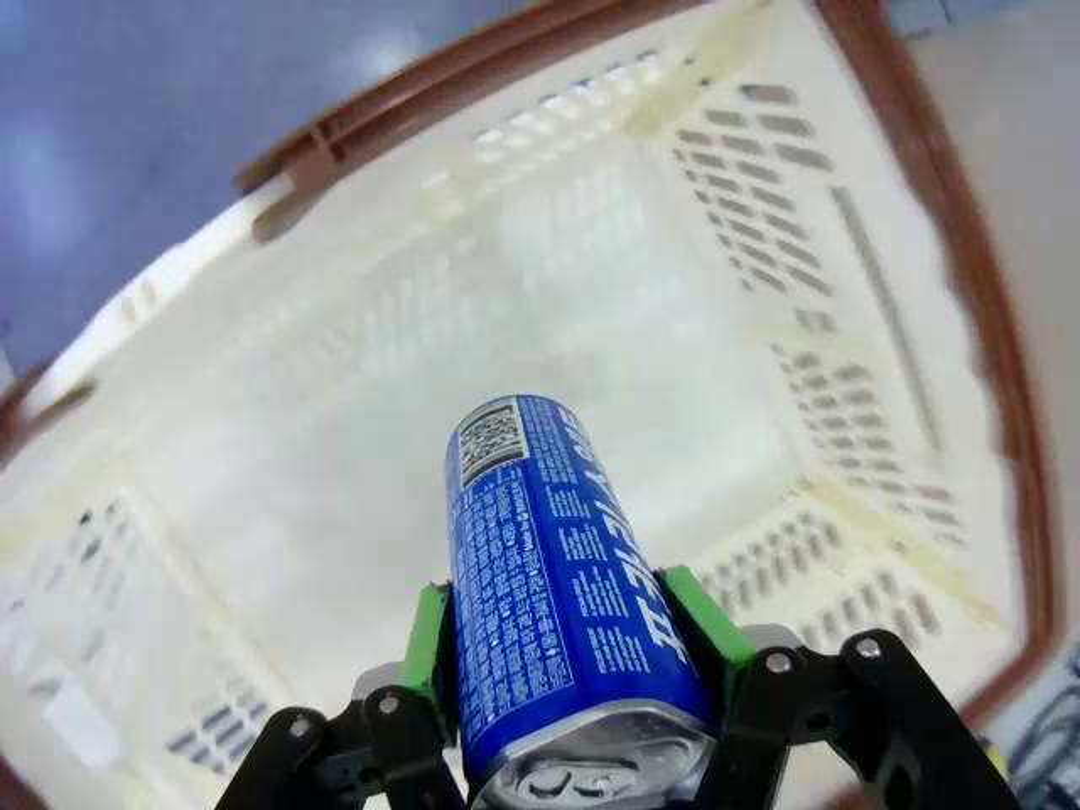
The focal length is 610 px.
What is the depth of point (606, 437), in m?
0.336
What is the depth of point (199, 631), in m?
0.325
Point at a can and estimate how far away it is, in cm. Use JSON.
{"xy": [583, 704], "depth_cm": 9.5}
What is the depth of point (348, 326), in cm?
30.5
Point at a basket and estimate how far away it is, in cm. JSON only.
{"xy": [684, 220], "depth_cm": 31.4}
